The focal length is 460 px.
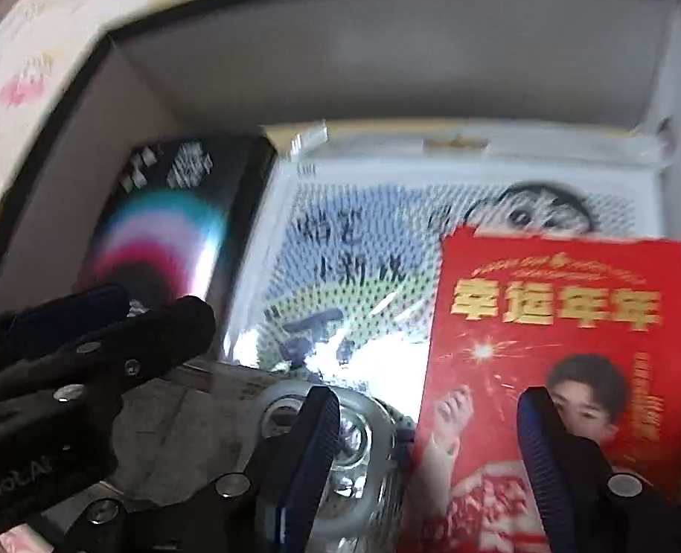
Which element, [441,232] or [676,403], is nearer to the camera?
[676,403]

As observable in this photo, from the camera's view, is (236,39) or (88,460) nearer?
(88,460)

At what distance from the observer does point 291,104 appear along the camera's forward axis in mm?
247

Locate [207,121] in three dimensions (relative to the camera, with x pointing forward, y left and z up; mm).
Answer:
(280, 90, 99)

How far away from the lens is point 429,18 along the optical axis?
0.562 feet

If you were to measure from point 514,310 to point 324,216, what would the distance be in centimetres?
9.3

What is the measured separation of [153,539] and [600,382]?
0.14m

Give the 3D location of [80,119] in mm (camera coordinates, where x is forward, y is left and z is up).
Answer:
(222, 153, 87)

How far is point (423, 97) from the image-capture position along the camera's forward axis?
0.705 ft

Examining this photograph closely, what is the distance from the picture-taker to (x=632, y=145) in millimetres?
176

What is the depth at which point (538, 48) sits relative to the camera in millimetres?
166

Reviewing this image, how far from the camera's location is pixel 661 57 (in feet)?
0.47

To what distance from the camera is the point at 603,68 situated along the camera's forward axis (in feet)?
0.53

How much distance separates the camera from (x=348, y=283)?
0.18 m

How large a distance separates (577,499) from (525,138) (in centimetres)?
17.0

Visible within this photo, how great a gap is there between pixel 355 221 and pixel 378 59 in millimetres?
81

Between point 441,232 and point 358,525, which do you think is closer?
point 358,525

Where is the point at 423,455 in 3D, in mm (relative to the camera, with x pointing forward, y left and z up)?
(146, -27, -61)

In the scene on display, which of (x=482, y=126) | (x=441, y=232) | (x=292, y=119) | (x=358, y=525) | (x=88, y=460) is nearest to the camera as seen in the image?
(x=88, y=460)

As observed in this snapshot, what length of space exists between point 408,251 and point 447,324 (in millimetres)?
35

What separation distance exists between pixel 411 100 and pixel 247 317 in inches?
5.21

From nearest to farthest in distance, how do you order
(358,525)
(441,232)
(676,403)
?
(676,403), (358,525), (441,232)

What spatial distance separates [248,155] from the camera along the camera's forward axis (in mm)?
229
